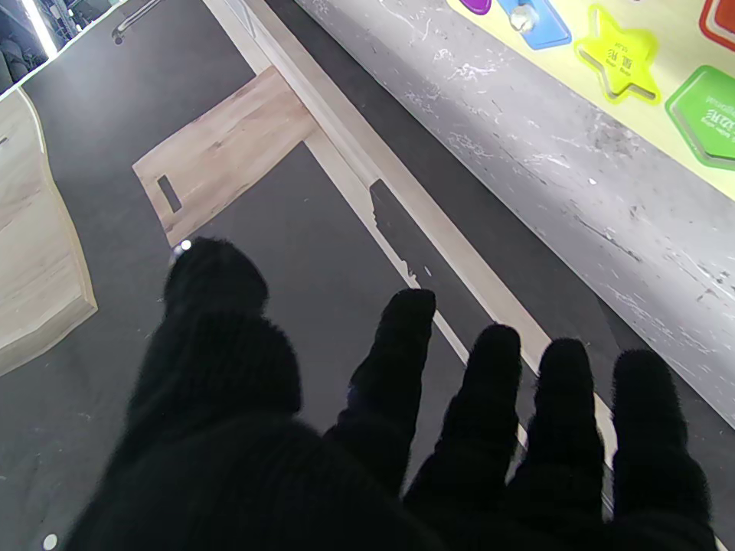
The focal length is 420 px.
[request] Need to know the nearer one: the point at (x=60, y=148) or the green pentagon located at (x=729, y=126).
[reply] The green pentagon located at (x=729, y=126) sits closer.
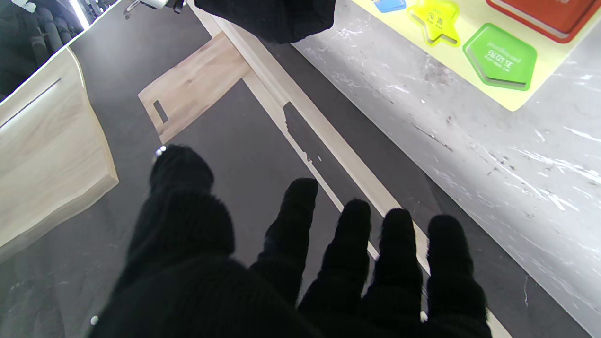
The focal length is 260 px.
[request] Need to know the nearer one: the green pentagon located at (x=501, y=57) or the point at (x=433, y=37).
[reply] The green pentagon located at (x=501, y=57) sits closer.
